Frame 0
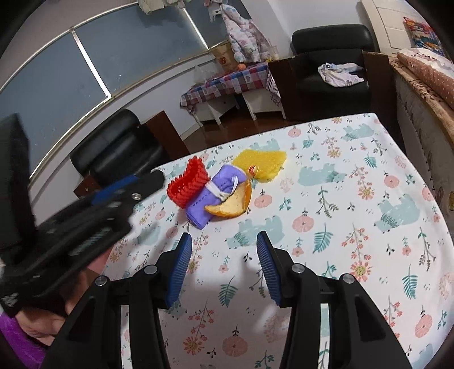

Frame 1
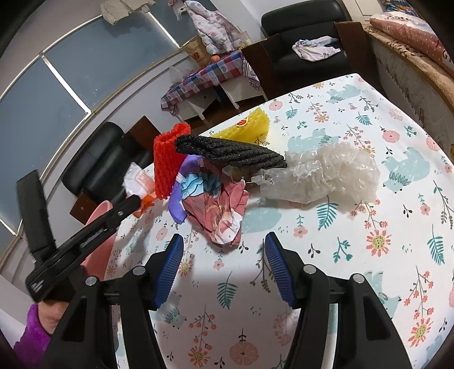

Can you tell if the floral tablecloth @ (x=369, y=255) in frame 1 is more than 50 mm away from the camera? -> Yes
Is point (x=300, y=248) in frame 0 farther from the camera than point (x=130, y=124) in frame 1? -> No
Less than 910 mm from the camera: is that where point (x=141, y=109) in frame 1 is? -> No
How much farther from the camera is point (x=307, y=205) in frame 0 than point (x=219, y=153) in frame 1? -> 63 mm
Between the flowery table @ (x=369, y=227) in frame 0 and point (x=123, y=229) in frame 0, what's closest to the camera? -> Point (x=123, y=229) in frame 0
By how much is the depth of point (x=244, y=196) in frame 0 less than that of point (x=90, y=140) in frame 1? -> 1062 mm
